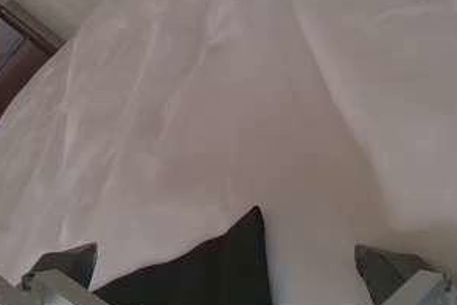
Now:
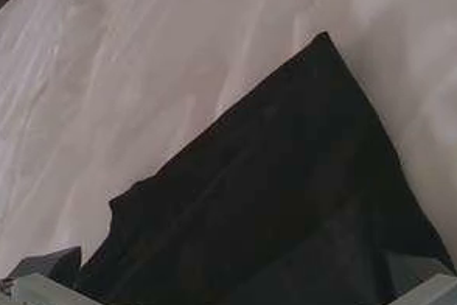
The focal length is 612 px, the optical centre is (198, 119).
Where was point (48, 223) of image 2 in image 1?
out of view
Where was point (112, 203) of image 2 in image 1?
out of view
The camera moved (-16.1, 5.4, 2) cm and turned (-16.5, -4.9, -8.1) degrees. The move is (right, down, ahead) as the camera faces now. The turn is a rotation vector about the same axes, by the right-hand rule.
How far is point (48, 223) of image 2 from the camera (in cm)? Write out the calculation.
Same point in image 1: out of view, so can't triangulate
Estimated depth ≈ 49.9 cm
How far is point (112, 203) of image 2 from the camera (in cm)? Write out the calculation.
Same point in image 1: out of view, so can't triangulate
Estimated depth ≈ 43.1 cm
